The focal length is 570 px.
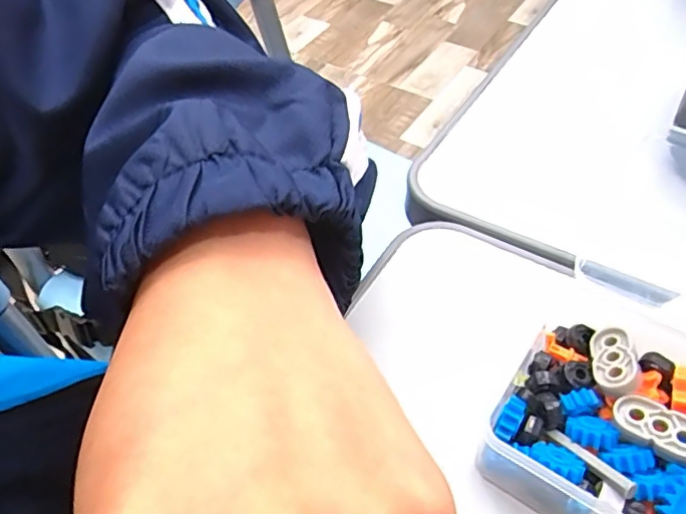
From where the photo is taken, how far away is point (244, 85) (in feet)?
0.64

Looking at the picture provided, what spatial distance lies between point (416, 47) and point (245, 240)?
150.9 centimetres

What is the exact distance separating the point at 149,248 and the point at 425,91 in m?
1.28

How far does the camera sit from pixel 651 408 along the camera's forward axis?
16.5cm

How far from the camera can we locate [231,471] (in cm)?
10.0

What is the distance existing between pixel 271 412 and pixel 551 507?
0.10 metres

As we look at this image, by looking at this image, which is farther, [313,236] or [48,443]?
[48,443]

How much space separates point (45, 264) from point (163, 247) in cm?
51.2

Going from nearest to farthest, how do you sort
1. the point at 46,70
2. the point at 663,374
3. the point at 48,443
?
the point at 663,374, the point at 46,70, the point at 48,443

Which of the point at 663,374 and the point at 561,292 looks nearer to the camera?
the point at 663,374

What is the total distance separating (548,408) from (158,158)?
13.4cm

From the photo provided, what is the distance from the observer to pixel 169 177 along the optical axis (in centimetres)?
15.5

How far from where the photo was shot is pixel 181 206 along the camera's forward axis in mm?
140

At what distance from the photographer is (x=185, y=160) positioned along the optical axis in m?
0.16

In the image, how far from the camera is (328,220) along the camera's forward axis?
0.500ft

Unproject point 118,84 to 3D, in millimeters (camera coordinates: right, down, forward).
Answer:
(-75, -57, 191)

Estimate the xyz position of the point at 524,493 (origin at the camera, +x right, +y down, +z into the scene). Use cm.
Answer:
(5.3, 6.9, 16.8)

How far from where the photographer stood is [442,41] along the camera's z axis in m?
1.48

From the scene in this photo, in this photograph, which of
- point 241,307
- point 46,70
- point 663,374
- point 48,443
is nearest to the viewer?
point 241,307

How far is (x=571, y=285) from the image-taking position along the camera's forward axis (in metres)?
0.23

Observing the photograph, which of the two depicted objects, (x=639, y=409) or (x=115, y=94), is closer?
(x=639, y=409)

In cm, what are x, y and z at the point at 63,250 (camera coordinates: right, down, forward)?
(-27.5, -0.6, 56.4)

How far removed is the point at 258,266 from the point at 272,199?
17 mm
